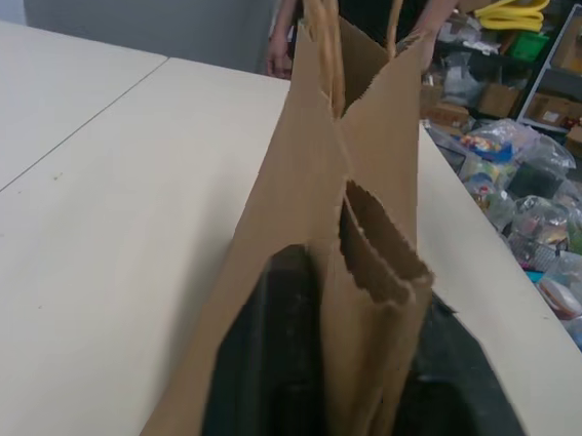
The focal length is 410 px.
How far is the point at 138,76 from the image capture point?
1.693 ft

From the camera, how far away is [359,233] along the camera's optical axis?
2.58 inches

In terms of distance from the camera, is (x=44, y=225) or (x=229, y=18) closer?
(x=44, y=225)

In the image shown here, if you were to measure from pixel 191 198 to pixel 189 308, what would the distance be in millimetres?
112

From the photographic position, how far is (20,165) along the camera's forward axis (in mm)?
305

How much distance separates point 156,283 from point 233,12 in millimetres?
813

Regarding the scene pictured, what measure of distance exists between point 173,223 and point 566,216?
917mm

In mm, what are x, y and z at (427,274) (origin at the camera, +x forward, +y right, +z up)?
(60, 20, -8)

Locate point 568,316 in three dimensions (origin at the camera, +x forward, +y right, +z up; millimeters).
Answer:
(679, 481, -171)

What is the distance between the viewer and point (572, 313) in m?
0.679

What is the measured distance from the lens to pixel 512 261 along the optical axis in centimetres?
33.7

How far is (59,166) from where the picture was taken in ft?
1.037

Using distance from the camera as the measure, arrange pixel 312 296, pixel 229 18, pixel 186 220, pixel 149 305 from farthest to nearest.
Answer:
pixel 229 18 → pixel 186 220 → pixel 149 305 → pixel 312 296

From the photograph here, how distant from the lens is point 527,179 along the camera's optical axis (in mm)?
1115

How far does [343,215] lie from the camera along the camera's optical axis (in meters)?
0.072

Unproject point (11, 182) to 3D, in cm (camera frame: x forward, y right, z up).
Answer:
(29.0, -19.8, 2.6)

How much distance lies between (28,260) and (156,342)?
0.095 meters

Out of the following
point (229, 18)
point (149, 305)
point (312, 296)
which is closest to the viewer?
point (312, 296)

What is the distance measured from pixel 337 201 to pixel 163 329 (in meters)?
0.172

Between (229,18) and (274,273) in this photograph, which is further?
(229,18)

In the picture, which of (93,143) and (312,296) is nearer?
(312,296)

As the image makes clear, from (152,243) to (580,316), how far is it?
0.721m

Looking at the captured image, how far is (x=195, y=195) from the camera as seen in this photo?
1.060 ft
